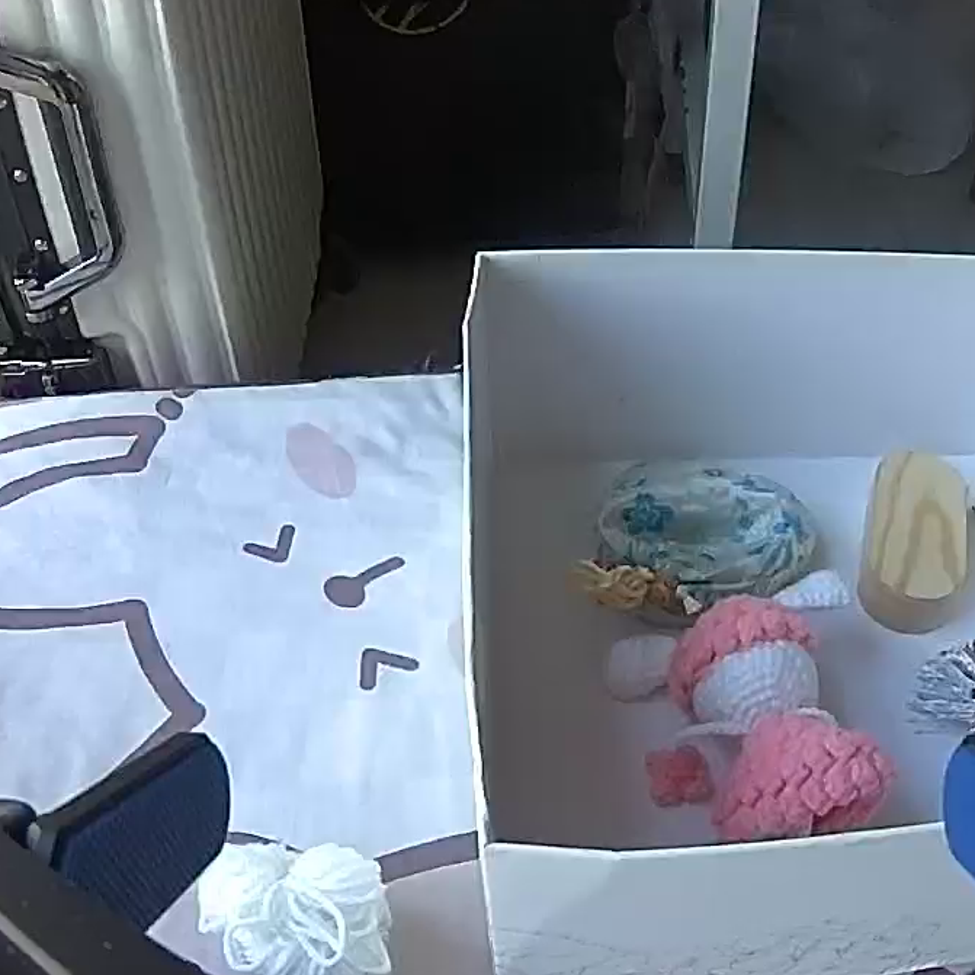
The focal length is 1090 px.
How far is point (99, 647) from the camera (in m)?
0.384
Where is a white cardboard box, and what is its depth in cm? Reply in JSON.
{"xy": [706, 900], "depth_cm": 25.0}
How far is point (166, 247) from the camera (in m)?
0.461
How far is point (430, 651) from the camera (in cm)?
39.2
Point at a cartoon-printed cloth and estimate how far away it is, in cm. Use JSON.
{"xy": [125, 580], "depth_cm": 40.6}
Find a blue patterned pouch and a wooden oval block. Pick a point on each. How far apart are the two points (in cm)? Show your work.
Blue patterned pouch: pixel (706, 515), depth ≈ 42.9 cm
Wooden oval block: pixel (913, 544), depth ≈ 43.4 cm
Gap in the image plane ≈ 8.7 cm
Depth gap = 43.4 − 42.9 = 0.5 cm
Total distance = √(gap in the image plane² + depth gap²) = √(8.7² + 0.5²) = 8.7 cm
